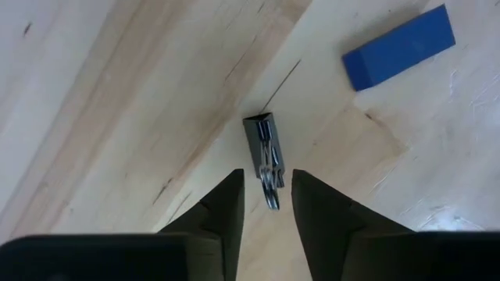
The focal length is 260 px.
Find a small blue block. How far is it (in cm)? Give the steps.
Location: (423, 37)
Edge pixels: (348, 75), (449, 23)
Size in pixels = sqrt((449 - 348)^2 + (75 - 23)^2) = 114 px
Actual size: about 5.1 cm
Distance from the camera = focal length * actual size / size in pixels = 260 * 5.1 / 114 = 11.6 cm
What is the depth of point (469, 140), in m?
0.14
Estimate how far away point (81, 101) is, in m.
0.12
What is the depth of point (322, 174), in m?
0.14
